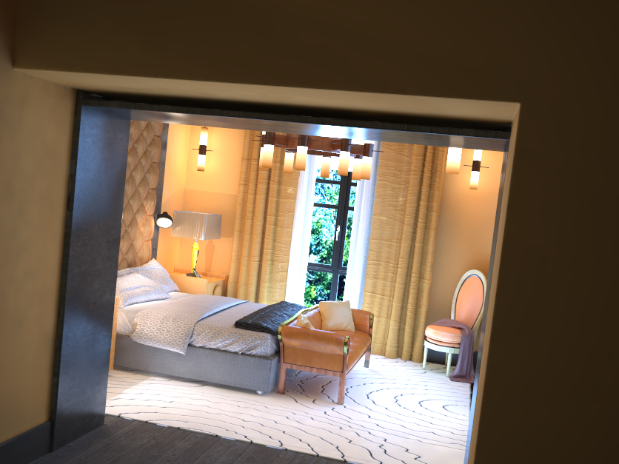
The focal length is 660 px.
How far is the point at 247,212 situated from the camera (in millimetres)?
7907

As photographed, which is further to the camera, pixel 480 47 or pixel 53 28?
pixel 53 28

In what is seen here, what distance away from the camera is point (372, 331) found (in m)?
6.95

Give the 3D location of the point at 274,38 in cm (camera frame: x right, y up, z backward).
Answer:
(-16, 89, -304)

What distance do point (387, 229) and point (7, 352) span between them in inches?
190

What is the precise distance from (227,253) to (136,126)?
2090 mm

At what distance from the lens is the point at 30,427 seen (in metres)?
3.82

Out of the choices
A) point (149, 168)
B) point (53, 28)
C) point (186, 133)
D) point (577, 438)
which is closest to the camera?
point (577, 438)

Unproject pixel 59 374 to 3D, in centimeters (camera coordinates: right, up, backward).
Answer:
(-152, -86, -397)

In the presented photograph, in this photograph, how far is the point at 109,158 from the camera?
426 cm

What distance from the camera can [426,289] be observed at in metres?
7.43

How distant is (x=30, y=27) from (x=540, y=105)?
2490 mm

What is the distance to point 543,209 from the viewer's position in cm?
277

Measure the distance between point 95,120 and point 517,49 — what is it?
253cm

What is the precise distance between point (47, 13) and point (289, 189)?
15.4ft

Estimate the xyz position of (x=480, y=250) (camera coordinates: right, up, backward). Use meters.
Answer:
(1.95, -0.21, -7.49)

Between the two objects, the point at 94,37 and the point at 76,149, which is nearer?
the point at 94,37

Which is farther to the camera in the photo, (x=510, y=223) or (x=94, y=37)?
(x=94, y=37)

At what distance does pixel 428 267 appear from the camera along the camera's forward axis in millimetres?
7430

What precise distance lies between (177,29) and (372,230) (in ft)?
15.7

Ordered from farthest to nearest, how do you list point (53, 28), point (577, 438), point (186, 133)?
point (186, 133) > point (53, 28) > point (577, 438)

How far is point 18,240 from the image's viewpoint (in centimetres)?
354

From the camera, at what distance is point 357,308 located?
25.2 feet
